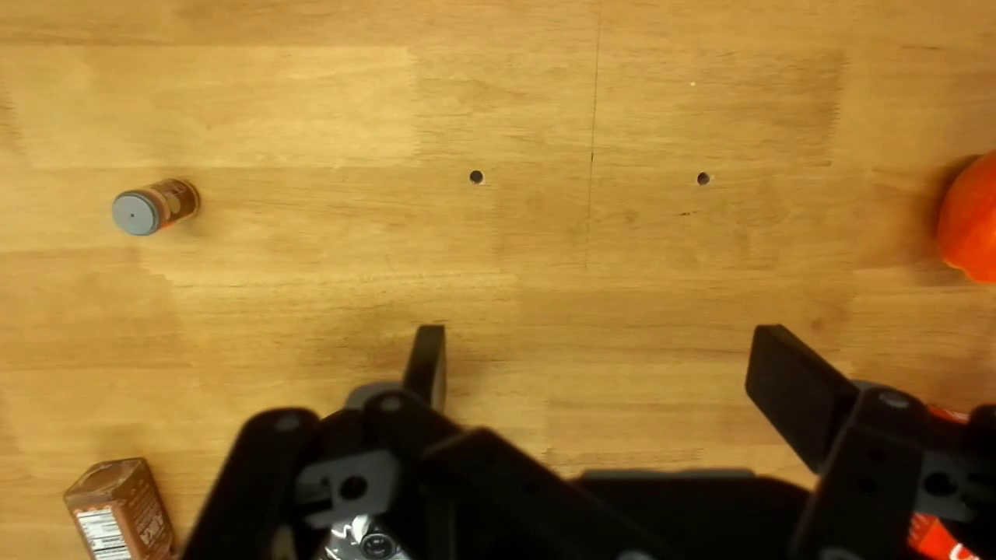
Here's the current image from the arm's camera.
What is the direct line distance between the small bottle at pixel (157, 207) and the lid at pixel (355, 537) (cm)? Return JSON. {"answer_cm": 25.4}
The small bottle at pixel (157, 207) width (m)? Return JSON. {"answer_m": 0.028}
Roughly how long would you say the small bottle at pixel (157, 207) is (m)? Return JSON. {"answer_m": 0.057}
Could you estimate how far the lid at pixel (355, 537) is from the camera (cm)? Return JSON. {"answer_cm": 39.9}
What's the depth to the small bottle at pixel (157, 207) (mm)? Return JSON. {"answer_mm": 349}
